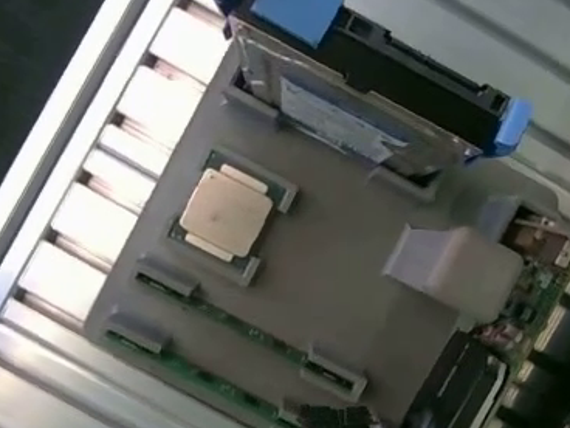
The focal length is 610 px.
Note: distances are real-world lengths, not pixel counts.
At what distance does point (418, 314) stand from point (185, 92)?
0.630ft

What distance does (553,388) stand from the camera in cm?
35.7

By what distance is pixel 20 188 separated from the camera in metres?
0.369

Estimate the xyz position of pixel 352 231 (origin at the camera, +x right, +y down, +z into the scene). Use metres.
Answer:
(0.040, 0.011, 0.360)

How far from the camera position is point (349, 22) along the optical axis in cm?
21.3

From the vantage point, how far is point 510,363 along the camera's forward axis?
11.38 inches

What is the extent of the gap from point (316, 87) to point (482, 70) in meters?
0.171

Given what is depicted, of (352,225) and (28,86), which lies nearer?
(352,225)

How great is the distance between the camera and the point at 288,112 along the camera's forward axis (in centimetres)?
31.7

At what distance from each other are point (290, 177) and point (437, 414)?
155mm

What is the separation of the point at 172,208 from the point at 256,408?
4.90 inches

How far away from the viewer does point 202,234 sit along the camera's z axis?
1.138 feet

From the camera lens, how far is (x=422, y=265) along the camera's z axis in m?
0.282

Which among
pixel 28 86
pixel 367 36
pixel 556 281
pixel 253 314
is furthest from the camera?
pixel 28 86

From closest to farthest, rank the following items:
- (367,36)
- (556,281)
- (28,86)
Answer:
1. (367,36)
2. (556,281)
3. (28,86)

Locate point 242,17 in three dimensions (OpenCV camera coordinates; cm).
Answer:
(-1.4, -6.7, 21.3)

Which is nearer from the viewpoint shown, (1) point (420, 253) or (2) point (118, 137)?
(1) point (420, 253)

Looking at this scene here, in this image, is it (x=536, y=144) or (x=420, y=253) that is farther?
(x=536, y=144)

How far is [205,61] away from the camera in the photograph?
370 mm

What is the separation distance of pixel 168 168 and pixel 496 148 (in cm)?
20.8

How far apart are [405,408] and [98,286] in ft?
0.645

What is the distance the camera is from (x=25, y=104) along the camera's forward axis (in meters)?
1.243

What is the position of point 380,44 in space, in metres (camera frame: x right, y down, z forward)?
(0.033, -0.059, 0.213)
